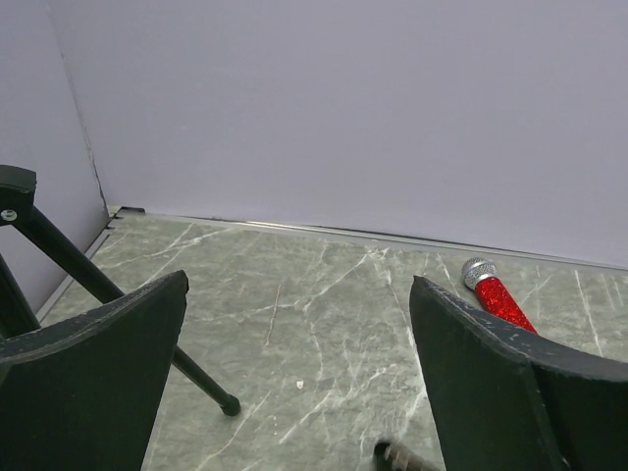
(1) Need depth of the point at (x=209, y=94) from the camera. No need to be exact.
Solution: I'd estimate 56 cm.
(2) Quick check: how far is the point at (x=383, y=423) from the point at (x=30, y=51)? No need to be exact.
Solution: ~62 cm
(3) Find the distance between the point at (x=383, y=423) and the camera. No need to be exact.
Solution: Depth: 41 cm.
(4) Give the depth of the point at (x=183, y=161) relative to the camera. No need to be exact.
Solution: I'd say 63 cm.
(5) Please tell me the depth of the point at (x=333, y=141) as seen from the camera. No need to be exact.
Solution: Somewhere near 59 cm.
